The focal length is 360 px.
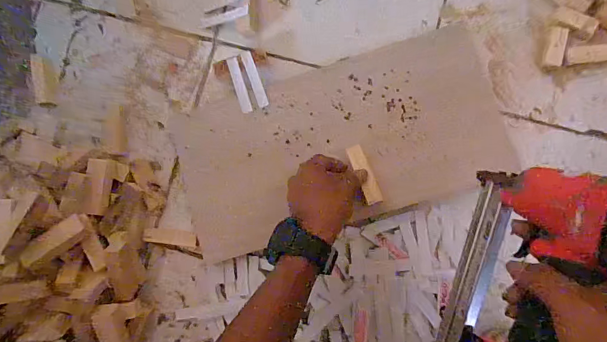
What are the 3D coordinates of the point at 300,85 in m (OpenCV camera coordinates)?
(-0.003, -0.116, 0.490)

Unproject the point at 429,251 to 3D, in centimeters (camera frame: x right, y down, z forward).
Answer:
(16.1, 10.3, 45.7)

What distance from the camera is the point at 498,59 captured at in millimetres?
481

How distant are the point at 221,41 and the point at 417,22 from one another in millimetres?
275

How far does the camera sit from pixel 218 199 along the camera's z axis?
0.491 m

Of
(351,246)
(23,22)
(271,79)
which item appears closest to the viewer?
(351,246)

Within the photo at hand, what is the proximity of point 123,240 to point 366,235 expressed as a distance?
32.0 cm

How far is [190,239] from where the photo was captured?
488 millimetres

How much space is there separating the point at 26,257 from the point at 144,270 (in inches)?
5.25

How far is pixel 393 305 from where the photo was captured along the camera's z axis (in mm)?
445

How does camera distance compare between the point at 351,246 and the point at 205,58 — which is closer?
the point at 351,246

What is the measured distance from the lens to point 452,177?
46.6cm

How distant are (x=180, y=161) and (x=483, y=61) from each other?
439 millimetres

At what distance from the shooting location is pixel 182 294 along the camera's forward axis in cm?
49.6

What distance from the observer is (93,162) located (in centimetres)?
49.4

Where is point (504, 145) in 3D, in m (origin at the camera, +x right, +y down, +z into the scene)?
(0.264, -0.034, 0.471)

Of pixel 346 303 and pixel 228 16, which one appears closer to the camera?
pixel 346 303

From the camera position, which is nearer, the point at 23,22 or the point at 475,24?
the point at 475,24

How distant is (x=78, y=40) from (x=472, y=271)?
620mm

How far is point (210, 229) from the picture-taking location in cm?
48.9

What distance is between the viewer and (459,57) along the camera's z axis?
484mm

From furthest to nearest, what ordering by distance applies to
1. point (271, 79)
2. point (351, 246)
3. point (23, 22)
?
point (23, 22), point (271, 79), point (351, 246)

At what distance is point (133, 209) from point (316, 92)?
0.974 ft
